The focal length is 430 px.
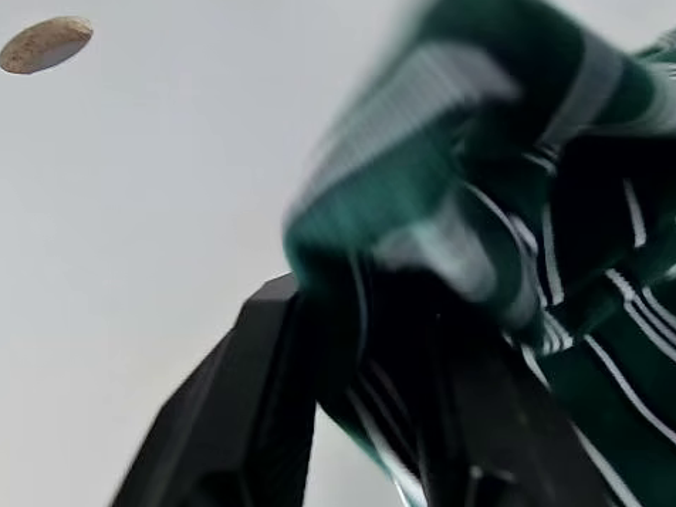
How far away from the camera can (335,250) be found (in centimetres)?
6.6

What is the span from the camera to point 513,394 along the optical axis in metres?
0.057

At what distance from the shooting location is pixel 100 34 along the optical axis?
251mm

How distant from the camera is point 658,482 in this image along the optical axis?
100 mm

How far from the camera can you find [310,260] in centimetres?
6.8

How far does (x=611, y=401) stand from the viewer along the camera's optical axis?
107 mm

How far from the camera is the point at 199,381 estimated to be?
0.064 m

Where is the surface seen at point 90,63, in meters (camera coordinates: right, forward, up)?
(-0.127, 0.237, 0.099)

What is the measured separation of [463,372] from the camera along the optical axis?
0.059 metres

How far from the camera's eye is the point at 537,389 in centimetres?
5.8

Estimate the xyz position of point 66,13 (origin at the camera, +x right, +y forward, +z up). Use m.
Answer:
(-0.157, 0.267, 0.140)
